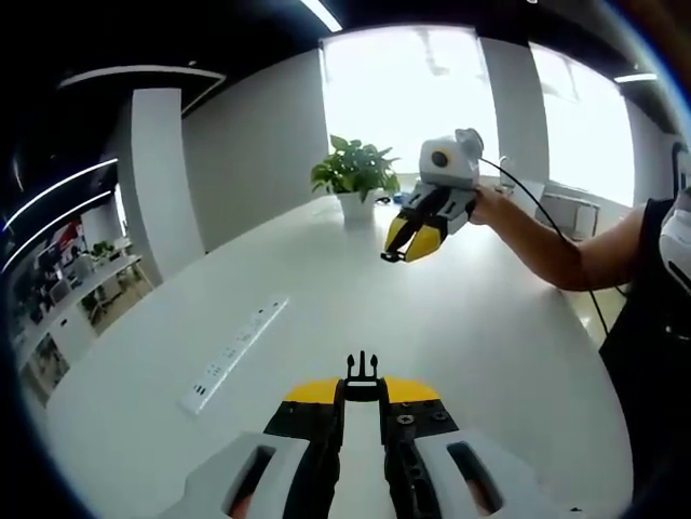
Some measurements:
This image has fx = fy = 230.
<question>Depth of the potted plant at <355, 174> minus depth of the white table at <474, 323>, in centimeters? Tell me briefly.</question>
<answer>Around 46.5 cm, I think.</answer>
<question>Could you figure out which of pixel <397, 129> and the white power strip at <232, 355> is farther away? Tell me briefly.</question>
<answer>Pixel <397, 129>.</answer>
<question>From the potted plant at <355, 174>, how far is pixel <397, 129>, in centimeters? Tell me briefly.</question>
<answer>Estimated: 160.6 cm.</answer>
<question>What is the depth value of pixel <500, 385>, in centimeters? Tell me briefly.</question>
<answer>Roughly 21.5 cm from the viewpoint.</answer>
